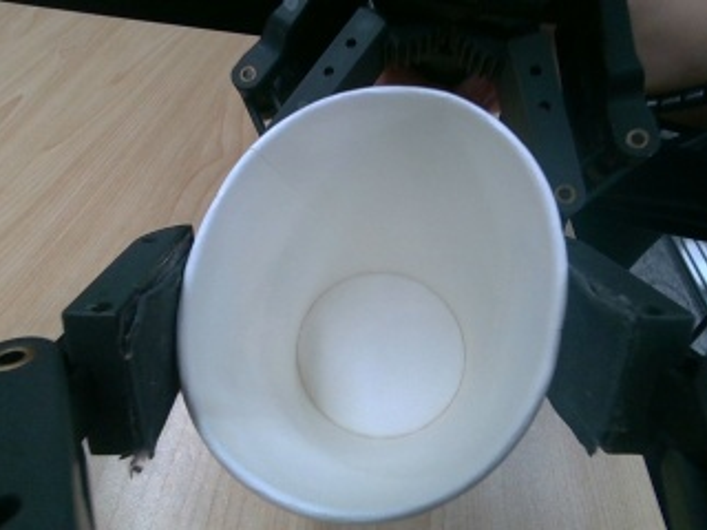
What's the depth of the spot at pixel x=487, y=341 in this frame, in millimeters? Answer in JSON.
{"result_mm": 96}
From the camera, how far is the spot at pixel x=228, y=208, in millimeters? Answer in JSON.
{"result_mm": 88}
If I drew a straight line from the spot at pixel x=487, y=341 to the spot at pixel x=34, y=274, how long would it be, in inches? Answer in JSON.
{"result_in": 9}
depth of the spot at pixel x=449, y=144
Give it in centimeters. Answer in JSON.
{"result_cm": 9}
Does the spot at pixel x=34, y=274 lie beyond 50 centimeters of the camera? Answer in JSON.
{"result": false}
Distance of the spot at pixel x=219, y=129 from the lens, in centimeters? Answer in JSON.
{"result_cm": 33}
